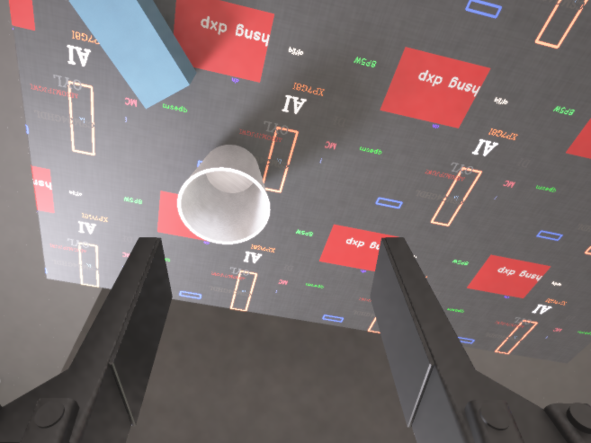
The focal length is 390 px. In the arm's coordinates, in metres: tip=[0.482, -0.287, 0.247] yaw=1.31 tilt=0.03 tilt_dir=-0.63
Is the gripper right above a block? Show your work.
Block: at (134, 35)
Going straight down, the gripper lands at: (273, 43)
Offset right in the picture ~ -0.119 m
Offset up in the picture ~ 0.015 m
Picture right, in the arm's axes = (cos(yaw), sin(yaw)) = (cos(1.31), sin(1.31)) = (0.258, 0.966)
Picture up, in the arm's axes = (-sin(yaw), cos(yaw)) = (-0.966, 0.258)
Move = offset right * picture right + offset up * picture up = -0.119 * (0.258, 0.966) + 0.015 * (-0.966, 0.258) = (-0.045, -0.111) m
Target = tip + move = (0.482, -0.287) + (-0.045, -0.111) = (0.437, -0.398) m
Length of the move = sqrt((-0.045)**2 + (-0.111)**2) = 0.120 m
Lined up (within 0.02 m)? 0.120 >= 0.02, so no
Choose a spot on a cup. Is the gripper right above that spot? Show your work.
Cup: at (225, 197)
Going straight down, the gripper lands at: (273, 43)
Offset right in the picture ~ -0.057 m
Offset up in the picture ~ -0.167 m
Picture right, in the arm's axes = (cos(yaw), sin(yaw)) = (cos(1.31), sin(1.31)) = (0.258, 0.966)
Picture up, in the arm's axes = (-sin(yaw), cos(yaw)) = (-0.966, 0.258)
Move = offset right * picture right + offset up * picture up = -0.057 * (0.258, 0.966) + (-0.167) * (-0.966, 0.258) = (0.147, -0.098) m
Target = tip + move = (0.482, -0.287) + (0.147, -0.098) = (0.629, -0.385) m
Length of the move = sqrt(0.147**2 + (-0.098)**2) = 0.177 m
Lined up (within 0.02 m)? 0.177 >= 0.02, so no
